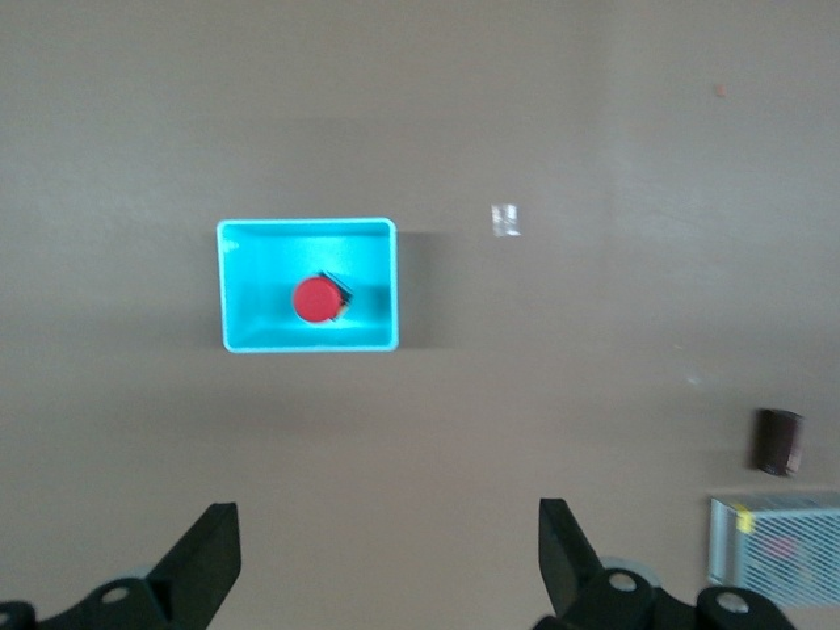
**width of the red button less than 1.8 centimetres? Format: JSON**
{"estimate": false}

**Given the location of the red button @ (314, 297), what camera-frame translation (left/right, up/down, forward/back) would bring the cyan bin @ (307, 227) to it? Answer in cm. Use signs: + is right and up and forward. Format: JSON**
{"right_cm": 1.3, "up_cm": -6.2, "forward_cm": -3.1}

